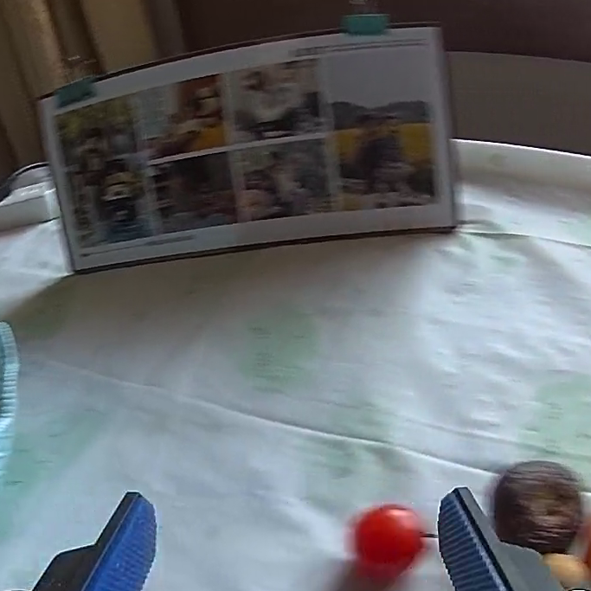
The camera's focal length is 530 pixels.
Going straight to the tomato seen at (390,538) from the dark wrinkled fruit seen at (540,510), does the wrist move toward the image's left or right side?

left

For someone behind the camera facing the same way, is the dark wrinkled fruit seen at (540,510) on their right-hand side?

yes

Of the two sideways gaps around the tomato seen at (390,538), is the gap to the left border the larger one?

yes

